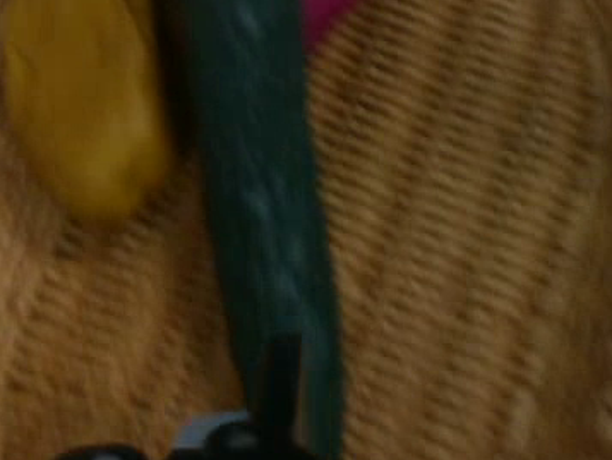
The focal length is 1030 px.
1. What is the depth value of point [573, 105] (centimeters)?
32.8 centimetres.
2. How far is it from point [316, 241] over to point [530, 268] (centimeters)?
7.1 centimetres.
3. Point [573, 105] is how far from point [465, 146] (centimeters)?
3.7 centimetres.
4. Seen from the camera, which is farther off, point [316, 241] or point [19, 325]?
Point [19, 325].
